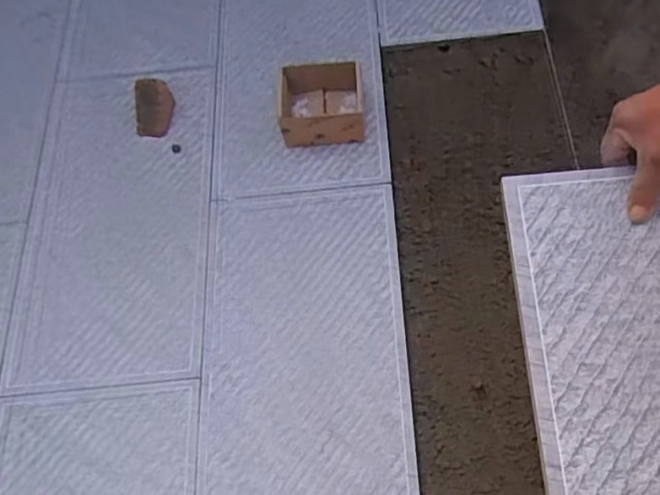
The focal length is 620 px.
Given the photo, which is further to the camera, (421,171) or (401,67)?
(401,67)

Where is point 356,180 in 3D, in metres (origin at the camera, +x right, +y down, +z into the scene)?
(0.048, -0.109, 1.045)

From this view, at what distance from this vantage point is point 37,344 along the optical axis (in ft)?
3.25

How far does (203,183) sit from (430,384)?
510 millimetres

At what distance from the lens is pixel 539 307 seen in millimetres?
512

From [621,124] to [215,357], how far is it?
644mm

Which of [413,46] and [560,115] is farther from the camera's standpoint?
[413,46]

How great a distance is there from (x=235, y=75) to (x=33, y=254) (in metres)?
0.46

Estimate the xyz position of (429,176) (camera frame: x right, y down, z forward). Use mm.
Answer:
(168, -117, 1035)

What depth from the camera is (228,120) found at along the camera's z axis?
3.790 feet

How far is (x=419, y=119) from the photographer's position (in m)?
1.10

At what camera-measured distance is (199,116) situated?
3.788 ft

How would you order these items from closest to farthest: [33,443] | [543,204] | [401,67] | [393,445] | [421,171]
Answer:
[543,204] < [393,445] < [33,443] < [421,171] < [401,67]

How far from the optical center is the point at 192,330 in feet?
3.14

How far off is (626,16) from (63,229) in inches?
45.49

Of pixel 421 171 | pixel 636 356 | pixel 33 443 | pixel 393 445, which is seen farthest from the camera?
pixel 421 171

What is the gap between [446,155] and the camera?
3.461 ft

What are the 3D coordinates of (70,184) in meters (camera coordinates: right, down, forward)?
(-0.431, -0.101, 1.127)

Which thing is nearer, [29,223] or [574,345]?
[574,345]

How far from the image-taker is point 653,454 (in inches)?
17.65

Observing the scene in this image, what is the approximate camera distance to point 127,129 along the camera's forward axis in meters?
1.16

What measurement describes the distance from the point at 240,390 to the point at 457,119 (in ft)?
1.91

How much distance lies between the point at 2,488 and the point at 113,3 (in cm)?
91.6
